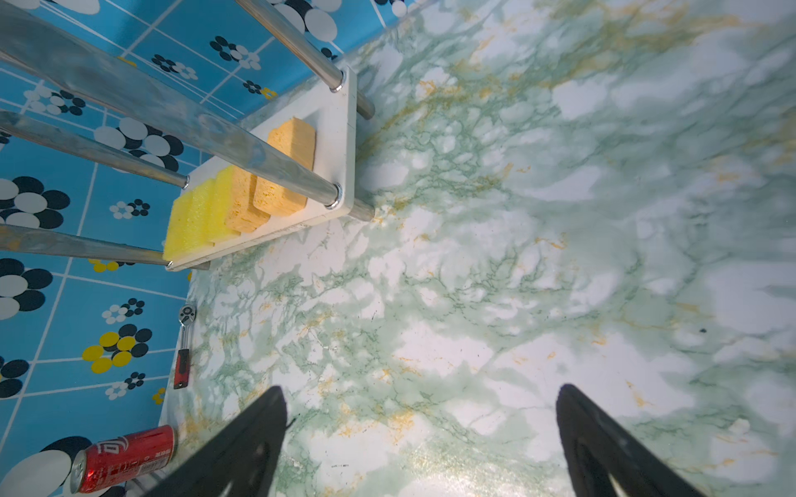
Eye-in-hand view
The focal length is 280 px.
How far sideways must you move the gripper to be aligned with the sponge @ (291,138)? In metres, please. 0.156 meters to the left
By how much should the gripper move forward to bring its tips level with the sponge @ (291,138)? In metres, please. 0.303 meters
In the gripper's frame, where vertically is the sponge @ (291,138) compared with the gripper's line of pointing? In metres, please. 0.039 meters up
